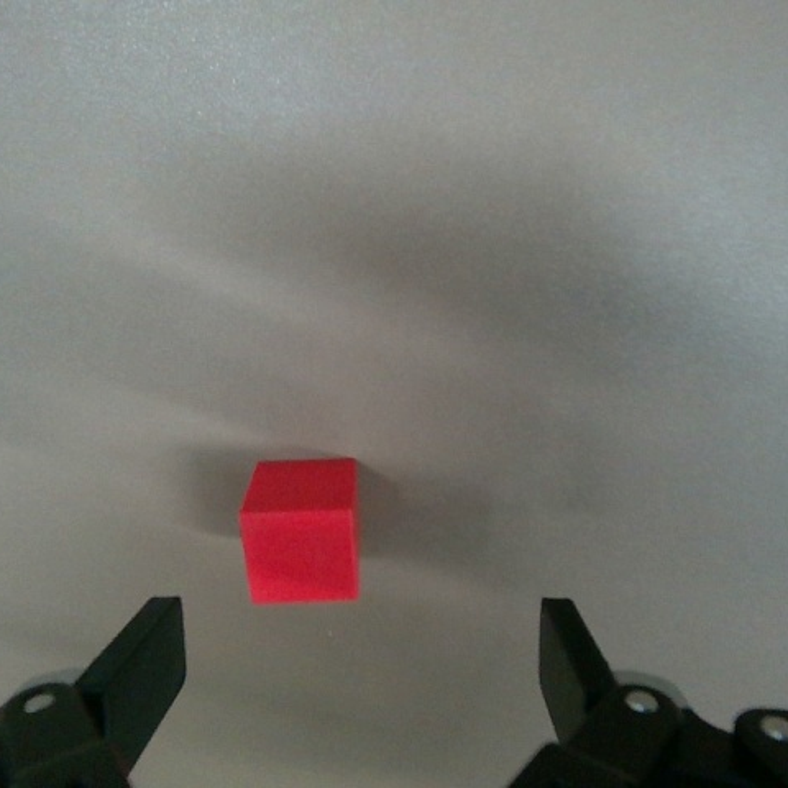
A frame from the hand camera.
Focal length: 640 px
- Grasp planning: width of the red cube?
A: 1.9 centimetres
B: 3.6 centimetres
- B
